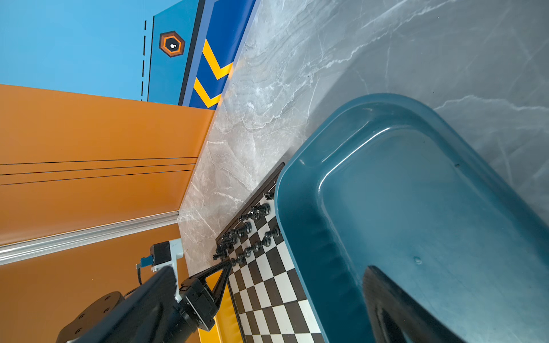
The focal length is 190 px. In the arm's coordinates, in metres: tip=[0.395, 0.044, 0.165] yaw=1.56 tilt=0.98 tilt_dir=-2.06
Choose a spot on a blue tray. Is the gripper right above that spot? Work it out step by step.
Blue tray: at (389, 197)
Where the gripper would land: (388, 214)
Offset right in the picture ≈ 0.001 m
Offset up in the picture ≈ 0.016 m
Picture right, in the arm's axes = (cos(yaw), sin(yaw)) = (cos(1.56), sin(1.56)) = (0.011, 1.000)
Picture up, in the arm's axes = (-sin(yaw), cos(yaw)) = (-1.000, 0.011)
Move = offset right × picture right + offset up × picture up = 0.001 × (0.011, 1.000) + 0.016 × (-1.000, 0.011) = (-0.016, 0.001) m
Goal = tip + move = (0.395, 0.044) + (-0.016, 0.001) = (0.379, 0.045) m
Length of the move = √((-0.016)² + 0.001²) = 0.016 m
Lined up (within 0.02 m)? 0.016 < 0.02, so yes
